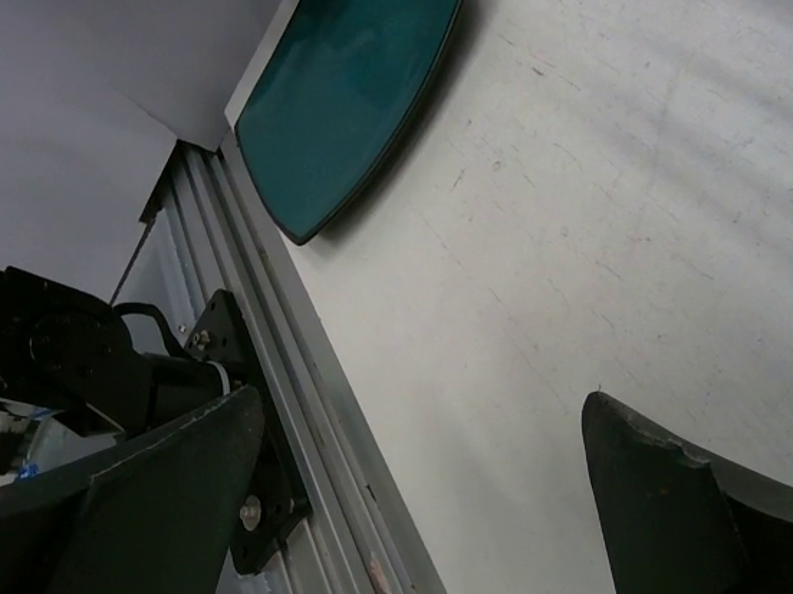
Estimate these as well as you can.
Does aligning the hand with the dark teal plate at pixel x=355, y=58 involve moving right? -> No.
